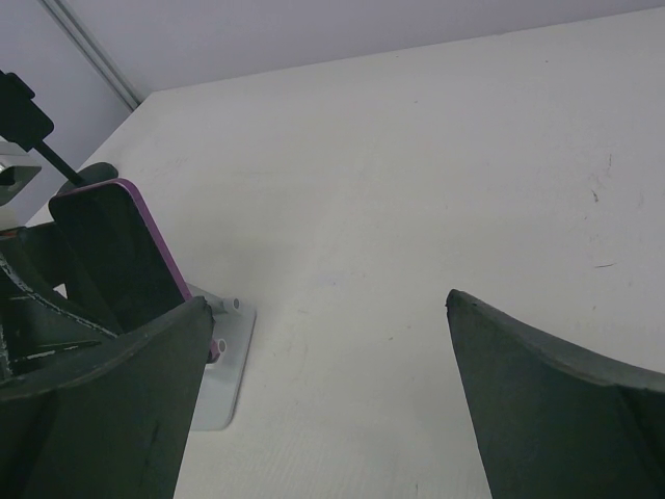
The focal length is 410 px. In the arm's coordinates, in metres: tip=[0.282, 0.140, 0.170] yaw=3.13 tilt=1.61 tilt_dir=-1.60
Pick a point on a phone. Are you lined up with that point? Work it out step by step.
Phone: at (105, 220)
Where the gripper would land if lowered vertically: (418, 436)
Offset right in the image ≈ -0.161 m
Offset up in the image ≈ 0.107 m
Image right, in the arm's axes = (cos(yaw), sin(yaw)) = (cos(3.13), sin(3.13)) = (-1.000, 0.012)
Image up, in the arm's axes = (-sin(yaw), cos(yaw)) = (-0.012, -1.000)
Move = offset right * image right + offset up * image up = -0.161 * (-1.000, 0.012) + 0.107 * (-0.012, -1.000) = (0.160, -0.109) m
Target = tip + move = (0.282, 0.140) + (0.160, -0.109) = (0.442, 0.031) m
Distance to move = sqrt(0.160^2 + (-0.109)^2) = 0.194 m
Lined up (within 0.02 m)? 0.194 >= 0.02, so no
